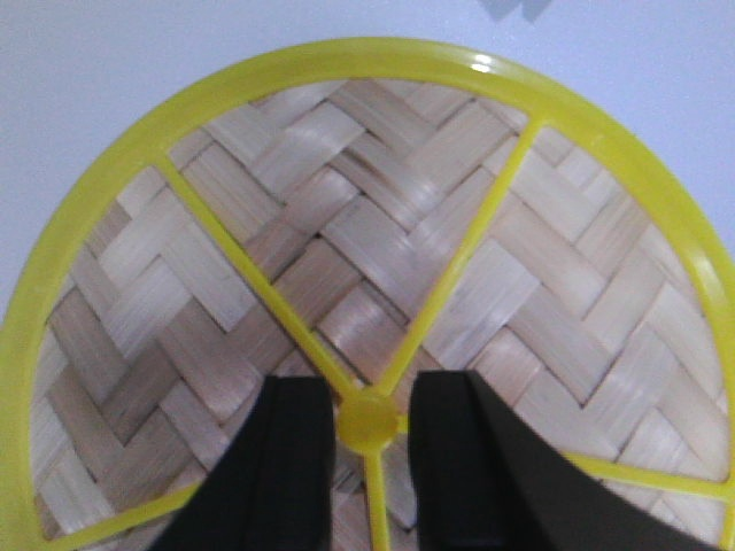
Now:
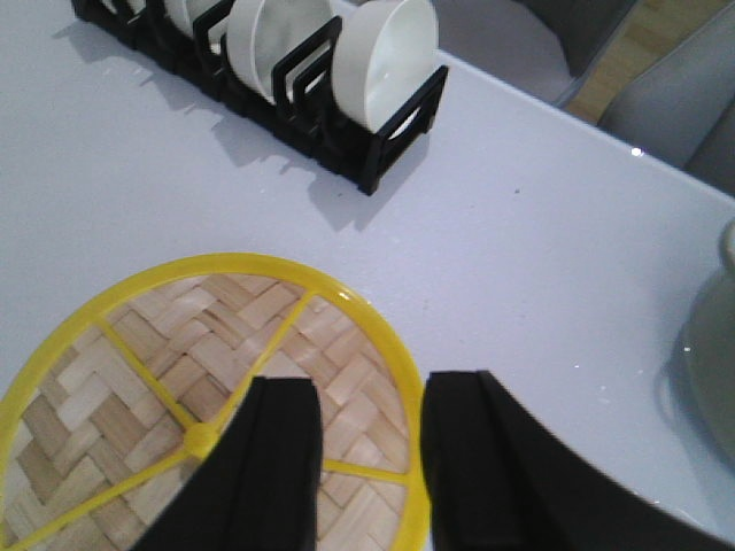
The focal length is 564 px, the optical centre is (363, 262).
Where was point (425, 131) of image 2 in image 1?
out of view
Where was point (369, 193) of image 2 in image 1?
out of view
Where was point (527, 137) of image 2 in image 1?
out of view
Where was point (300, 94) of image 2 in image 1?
out of view
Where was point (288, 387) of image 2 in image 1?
on the gripper
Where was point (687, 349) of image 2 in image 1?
out of view
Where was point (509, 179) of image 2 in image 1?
out of view
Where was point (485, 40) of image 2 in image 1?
out of view
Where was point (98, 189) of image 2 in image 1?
out of view
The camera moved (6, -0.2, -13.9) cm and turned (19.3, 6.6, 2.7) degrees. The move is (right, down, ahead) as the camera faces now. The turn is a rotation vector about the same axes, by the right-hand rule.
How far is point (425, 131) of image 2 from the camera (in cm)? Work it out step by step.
Match in image 1: out of view, so can't triangulate
Depth by eye ≈ 57.7 cm
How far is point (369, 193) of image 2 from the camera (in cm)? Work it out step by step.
Match in image 1: out of view, so can't triangulate
Depth by eye ≈ 53.4 cm
